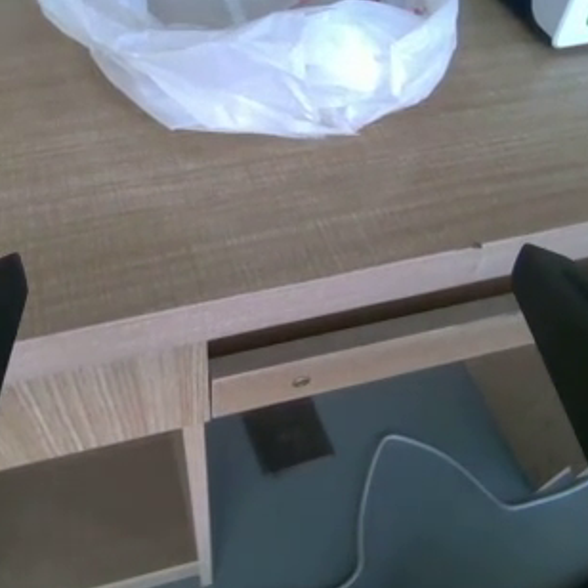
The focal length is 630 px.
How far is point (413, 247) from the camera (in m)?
0.276
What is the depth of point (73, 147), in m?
0.315
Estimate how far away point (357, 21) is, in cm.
25.9
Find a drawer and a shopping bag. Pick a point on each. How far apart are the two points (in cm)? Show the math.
Drawer: pixel (361, 373), depth ≈ 37.4 cm
Shopping bag: pixel (247, 39), depth ≈ 26.0 cm
Difference across the image ≈ 17.1 cm
Depth difference = 37.4 − 26.0 = 11.4 cm
Straight-line distance = √(difference across the image² + depth difference²) = √(17.1² + 11.4²) = 20.6 cm
